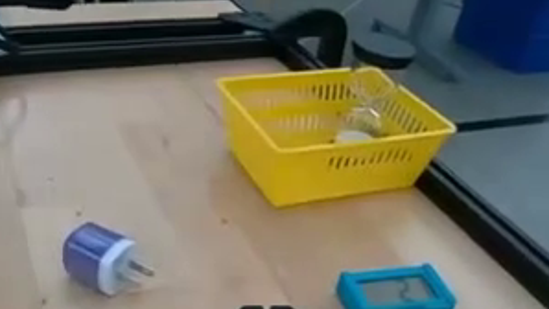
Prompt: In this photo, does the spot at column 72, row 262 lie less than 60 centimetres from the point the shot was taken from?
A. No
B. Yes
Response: B

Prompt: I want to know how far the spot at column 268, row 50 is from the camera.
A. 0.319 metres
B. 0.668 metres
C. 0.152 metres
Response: B

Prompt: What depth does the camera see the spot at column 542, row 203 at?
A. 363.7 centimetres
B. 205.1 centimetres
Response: B

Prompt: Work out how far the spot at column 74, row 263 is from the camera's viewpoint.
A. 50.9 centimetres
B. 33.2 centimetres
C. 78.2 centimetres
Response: B

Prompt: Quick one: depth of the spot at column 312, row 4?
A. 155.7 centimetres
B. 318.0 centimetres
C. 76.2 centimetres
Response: B

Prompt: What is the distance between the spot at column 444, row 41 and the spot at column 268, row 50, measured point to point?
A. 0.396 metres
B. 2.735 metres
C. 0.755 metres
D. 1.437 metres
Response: B

